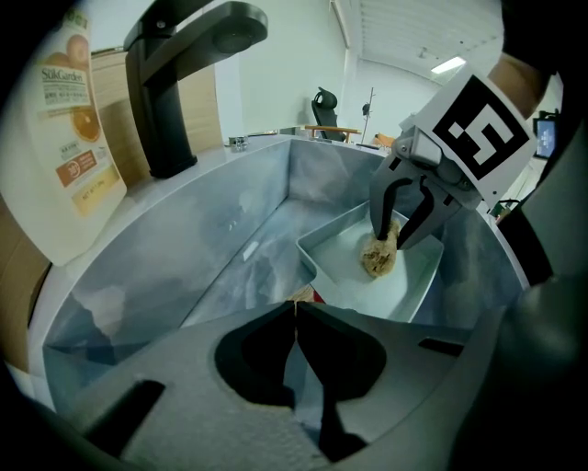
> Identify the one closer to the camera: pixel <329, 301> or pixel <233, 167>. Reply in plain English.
It's pixel <329, 301>.
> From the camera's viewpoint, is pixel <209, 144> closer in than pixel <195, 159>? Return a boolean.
False
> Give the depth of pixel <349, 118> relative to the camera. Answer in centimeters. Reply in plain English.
Looks like 277.4 centimetres.
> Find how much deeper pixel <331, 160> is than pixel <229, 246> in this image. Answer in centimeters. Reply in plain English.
Approximately 6.0 centimetres.
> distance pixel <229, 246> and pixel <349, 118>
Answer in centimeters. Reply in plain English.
Approximately 419.0 centimetres.
